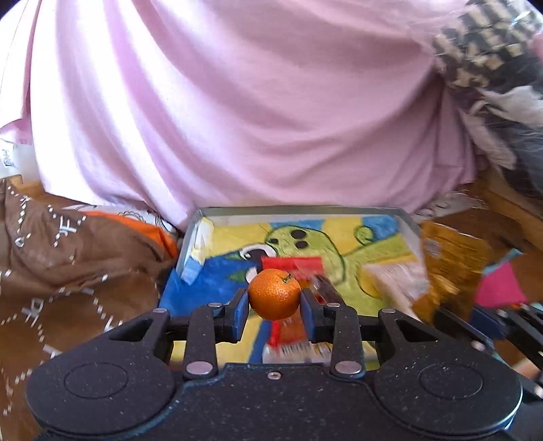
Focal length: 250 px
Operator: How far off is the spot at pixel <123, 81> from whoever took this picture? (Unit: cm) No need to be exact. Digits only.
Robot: 27
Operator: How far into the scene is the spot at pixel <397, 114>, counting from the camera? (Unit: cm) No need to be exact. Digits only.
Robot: 37
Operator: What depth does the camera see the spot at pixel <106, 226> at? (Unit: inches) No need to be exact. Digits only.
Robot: 10
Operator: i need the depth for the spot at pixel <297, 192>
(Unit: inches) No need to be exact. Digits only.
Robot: 15
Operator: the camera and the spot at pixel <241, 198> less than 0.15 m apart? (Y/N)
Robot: N
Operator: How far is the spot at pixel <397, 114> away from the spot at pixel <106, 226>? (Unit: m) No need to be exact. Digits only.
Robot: 0.48
